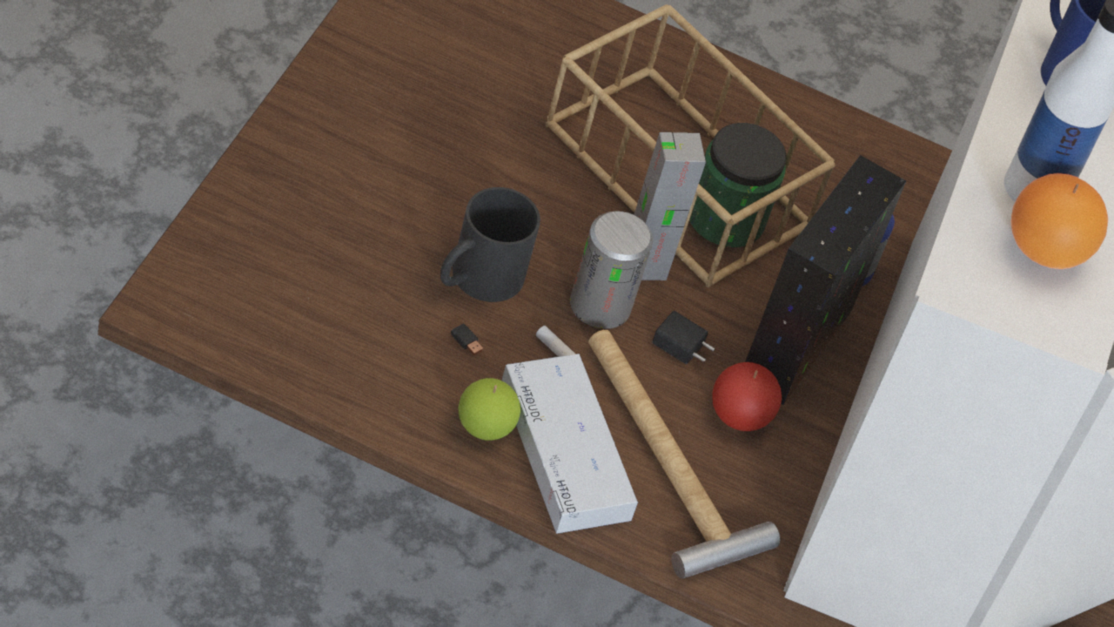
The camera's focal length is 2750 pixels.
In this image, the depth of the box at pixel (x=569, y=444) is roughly 2.8m.
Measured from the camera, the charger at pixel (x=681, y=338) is 2.9m away.
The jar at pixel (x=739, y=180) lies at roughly 2.9m from the camera.
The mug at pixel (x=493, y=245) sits 2.8m from the camera.
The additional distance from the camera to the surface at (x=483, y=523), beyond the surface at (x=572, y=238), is 0.5m.
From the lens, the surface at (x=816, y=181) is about 3.1m away.
